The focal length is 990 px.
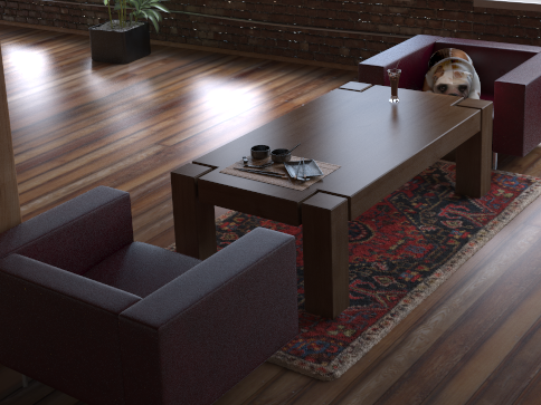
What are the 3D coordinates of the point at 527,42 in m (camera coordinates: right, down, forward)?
(1.88, -1.18, 7.45)

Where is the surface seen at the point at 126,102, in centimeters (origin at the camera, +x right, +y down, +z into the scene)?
(-114, -79, 777)

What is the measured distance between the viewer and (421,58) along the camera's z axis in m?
6.67

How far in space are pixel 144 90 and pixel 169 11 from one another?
1.27m

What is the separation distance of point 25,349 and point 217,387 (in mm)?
768

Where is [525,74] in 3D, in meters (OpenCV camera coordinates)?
(1.49, -0.76, 5.96)

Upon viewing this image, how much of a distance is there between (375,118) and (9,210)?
2162 mm

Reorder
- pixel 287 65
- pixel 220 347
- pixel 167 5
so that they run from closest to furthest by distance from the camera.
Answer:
pixel 220 347, pixel 287 65, pixel 167 5

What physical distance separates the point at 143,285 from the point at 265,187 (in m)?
0.78

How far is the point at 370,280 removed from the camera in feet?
16.0

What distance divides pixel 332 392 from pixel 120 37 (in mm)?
5402

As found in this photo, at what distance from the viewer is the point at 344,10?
8.21 metres

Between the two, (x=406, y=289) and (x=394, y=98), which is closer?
(x=406, y=289)

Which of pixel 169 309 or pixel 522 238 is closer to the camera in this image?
pixel 169 309

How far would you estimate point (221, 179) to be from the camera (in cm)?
471

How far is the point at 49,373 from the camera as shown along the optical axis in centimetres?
381

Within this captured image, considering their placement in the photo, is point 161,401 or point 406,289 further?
point 406,289

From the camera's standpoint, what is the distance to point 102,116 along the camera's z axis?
745cm

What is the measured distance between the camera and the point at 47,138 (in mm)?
7012

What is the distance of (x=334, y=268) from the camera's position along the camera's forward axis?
4474mm

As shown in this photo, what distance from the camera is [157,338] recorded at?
3380 millimetres

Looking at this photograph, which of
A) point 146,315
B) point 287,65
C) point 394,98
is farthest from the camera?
point 287,65

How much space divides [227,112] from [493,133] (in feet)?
7.18
